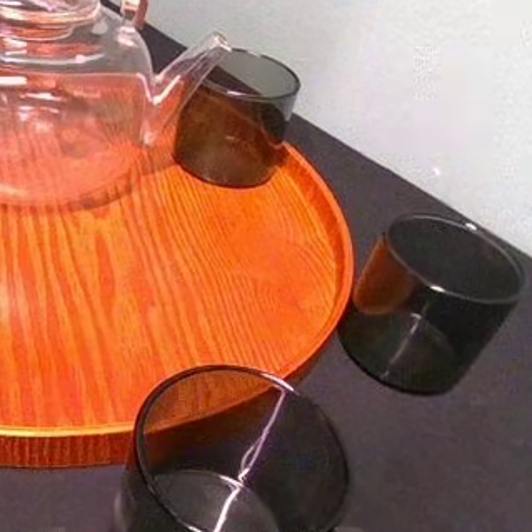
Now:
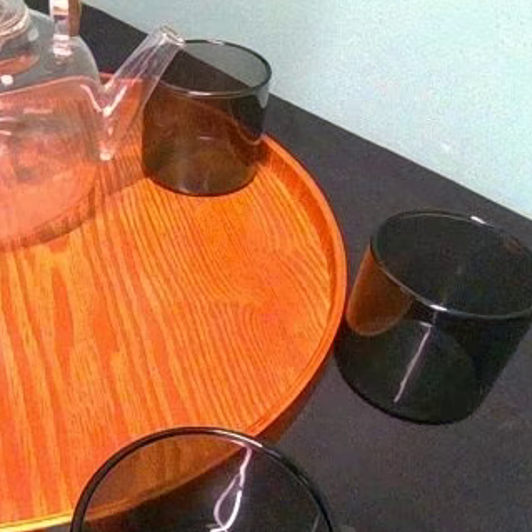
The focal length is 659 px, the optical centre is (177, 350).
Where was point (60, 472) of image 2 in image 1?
[107, 396]
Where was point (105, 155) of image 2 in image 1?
[148, 140]
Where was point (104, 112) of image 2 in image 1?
[153, 101]
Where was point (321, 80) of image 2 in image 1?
[332, 101]
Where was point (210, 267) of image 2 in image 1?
[233, 247]
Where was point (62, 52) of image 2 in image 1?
[126, 42]
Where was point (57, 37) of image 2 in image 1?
[123, 29]
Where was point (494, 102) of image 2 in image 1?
[484, 136]
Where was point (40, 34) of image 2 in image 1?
[107, 26]
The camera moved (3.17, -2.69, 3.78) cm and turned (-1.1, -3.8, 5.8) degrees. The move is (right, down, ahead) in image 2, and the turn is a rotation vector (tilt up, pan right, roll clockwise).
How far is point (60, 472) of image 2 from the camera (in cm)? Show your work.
Same point in image 1: (107, 396)
Lens distortion: small
With the camera's turn undone = (107, 396) rotated by (1.1, 3.8, -5.8) degrees = (155, 388)
Parallax in x = 155 - 60 = 95 px
Pixels from centre = 155 - 177 = -22 px
Depth = (focal length · move right - pixels from centre · move ahead) / parallax = (659 · 3.17 - (-22) · 3.78) / 95 = (2089.03 - (-83.16)) / 95 = 2172.19 / 95 = 22.9 cm
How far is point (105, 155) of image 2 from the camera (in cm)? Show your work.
Same point in image 1: (148, 140)
Lens distortion: small
With the camera's turn undone = (148, 140) rotated by (1.1, 3.8, -5.8) degrees = (170, 128)
Parallax in x = 170 - 105 = 65 px
Pixels from centre = 170 - 177 = -7 px
Depth = (focal length · move right - pixels from centre · move ahead) / parallax = (659 · 3.17 - (-7) · 3.78) / 65 = (2089.03 - (-26.46)) / 65 = 2115.49 / 65 = 32.5 cm
